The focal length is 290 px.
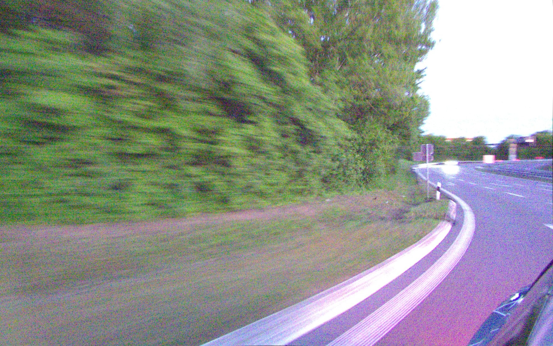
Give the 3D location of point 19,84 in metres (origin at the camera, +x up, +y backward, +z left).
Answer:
(1.49, -5.24, 4.64)

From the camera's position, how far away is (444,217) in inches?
372

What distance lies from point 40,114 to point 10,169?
1.18 meters

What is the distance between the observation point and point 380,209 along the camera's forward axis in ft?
36.4

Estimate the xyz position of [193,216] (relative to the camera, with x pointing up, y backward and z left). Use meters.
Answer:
(-1.11, -7.01, 1.95)

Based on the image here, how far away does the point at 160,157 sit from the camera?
6.29 m

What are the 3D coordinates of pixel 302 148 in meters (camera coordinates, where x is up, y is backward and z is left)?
(0.72, -9.94, -1.02)

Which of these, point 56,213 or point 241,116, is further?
point 241,116

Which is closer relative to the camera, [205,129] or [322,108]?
[205,129]

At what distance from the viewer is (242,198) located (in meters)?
8.23

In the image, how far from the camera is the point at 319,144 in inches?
412

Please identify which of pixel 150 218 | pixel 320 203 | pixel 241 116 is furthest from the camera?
pixel 320 203

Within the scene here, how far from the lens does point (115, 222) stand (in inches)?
236

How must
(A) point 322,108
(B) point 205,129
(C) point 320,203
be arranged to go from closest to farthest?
(B) point 205,129 < (A) point 322,108 < (C) point 320,203

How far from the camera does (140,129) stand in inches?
240

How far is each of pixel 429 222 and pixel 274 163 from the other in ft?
15.0

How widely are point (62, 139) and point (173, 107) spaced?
94.9 inches

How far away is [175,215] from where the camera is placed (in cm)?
669

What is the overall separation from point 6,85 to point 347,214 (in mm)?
9108

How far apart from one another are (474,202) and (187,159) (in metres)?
13.6

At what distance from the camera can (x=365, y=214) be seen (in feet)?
32.7

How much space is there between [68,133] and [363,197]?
1116cm

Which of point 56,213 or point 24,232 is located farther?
point 56,213
